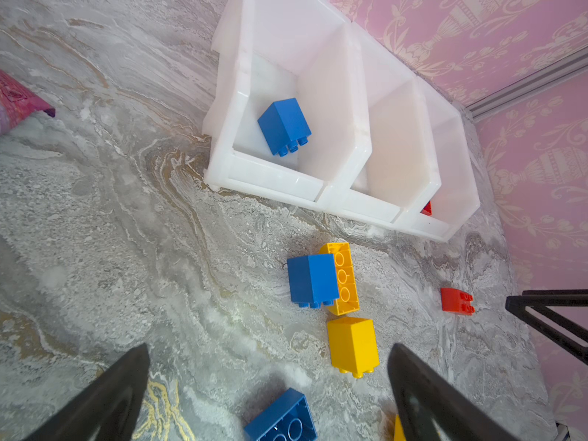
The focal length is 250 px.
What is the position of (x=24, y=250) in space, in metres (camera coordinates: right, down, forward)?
(-0.157, 0.016, 0.129)

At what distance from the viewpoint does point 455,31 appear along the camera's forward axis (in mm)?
526

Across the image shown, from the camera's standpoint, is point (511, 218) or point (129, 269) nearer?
point (129, 269)

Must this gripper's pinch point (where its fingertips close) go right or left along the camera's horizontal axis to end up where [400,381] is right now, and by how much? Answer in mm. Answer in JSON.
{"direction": "right", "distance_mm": 47}

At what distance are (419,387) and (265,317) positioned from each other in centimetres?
15.3

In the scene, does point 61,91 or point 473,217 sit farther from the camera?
point 473,217

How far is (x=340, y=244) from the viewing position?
0.260 m

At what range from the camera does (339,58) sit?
9.77 inches

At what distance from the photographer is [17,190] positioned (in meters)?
0.131

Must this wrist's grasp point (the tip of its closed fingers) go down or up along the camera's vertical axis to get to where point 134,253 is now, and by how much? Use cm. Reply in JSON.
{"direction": "up", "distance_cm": 2.7}

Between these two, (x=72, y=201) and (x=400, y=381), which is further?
(x=72, y=201)

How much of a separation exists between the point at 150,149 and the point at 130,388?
160 mm

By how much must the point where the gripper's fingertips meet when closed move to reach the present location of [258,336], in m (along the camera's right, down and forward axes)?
(-0.021, 0.042, 0.113)

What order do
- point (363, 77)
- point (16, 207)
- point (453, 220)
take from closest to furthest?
point (16, 207)
point (363, 77)
point (453, 220)

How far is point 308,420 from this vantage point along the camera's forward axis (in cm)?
19.8

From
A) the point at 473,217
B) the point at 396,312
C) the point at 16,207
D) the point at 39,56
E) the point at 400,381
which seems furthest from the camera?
the point at 473,217

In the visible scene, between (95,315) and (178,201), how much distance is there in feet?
0.294

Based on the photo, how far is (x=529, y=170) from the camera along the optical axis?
2.238ft

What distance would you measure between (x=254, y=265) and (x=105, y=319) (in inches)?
4.46

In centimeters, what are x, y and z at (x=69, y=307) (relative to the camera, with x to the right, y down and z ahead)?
(-13.6, 4.9, 13.6)

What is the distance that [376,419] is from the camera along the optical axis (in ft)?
0.893

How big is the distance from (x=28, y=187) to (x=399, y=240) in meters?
0.394

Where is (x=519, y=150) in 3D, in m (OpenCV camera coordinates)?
(0.573, -0.170, 0.697)

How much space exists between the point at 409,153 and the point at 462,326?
0.957ft

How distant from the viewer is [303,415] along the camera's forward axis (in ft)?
0.651

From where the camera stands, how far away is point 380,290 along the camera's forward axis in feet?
1.056

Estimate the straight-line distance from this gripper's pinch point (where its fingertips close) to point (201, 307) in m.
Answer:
0.109
